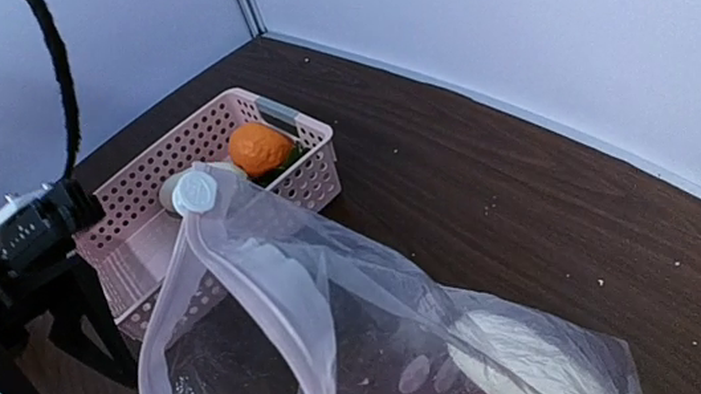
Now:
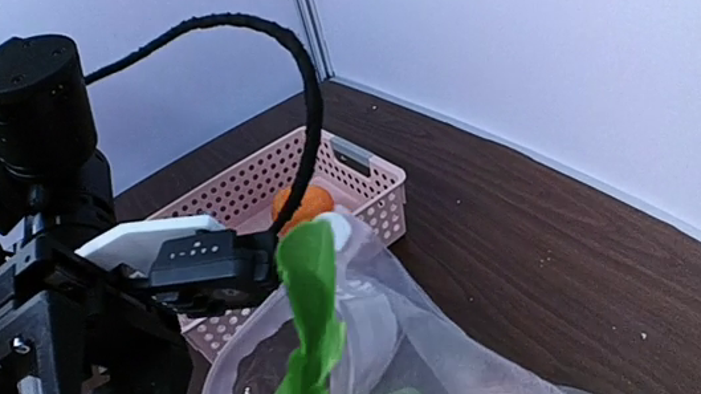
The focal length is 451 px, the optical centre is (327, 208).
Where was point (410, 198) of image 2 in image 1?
[344, 153]
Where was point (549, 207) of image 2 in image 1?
[492, 150]
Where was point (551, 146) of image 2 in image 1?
[492, 85]
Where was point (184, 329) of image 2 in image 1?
[118, 321]
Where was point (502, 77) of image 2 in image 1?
[435, 17]
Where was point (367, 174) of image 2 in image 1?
[295, 133]
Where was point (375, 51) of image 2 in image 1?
[304, 2]
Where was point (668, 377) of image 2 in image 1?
[629, 325]
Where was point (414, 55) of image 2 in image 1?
[342, 2]
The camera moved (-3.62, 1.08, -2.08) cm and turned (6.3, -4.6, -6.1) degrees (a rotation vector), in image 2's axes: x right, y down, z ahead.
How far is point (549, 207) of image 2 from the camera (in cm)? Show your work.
In image 1: (492, 150)
Lens distortion: too large to triangulate
Depth by eye ~ 50.1 cm
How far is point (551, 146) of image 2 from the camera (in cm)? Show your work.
In image 1: (492, 85)
Lens distortion: too large to triangulate
Depth by eye ~ 57.1 cm
